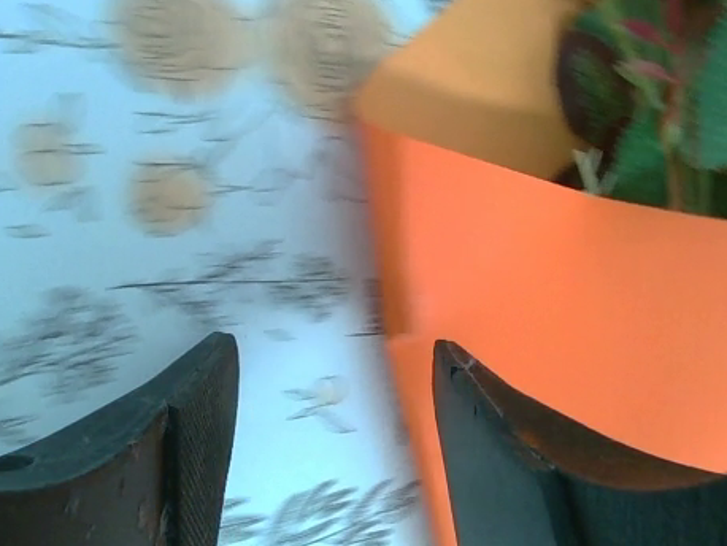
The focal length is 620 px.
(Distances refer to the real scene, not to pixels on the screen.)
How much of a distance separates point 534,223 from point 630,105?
5.6cm

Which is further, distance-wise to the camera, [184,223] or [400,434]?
[400,434]

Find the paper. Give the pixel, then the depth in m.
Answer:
[588, 302], 0.173 m

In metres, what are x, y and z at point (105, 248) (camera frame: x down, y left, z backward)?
(-0.005, 0.058, -0.136)

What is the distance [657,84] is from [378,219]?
88 millimetres

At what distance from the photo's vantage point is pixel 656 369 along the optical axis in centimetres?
18.0

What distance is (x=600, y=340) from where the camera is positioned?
0.176 meters

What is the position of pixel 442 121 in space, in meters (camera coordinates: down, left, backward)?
(-0.043, -0.022, -0.179)

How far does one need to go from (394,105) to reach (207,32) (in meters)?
0.054

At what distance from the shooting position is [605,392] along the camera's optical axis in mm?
179

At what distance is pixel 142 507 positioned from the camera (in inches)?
3.17

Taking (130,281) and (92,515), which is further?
(130,281)

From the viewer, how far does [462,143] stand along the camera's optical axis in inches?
7.16

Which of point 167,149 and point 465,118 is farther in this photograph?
point 465,118

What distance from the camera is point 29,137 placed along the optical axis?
127 millimetres

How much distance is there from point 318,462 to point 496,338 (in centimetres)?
5.8

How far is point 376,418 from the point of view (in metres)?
0.175

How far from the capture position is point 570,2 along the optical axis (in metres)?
0.198
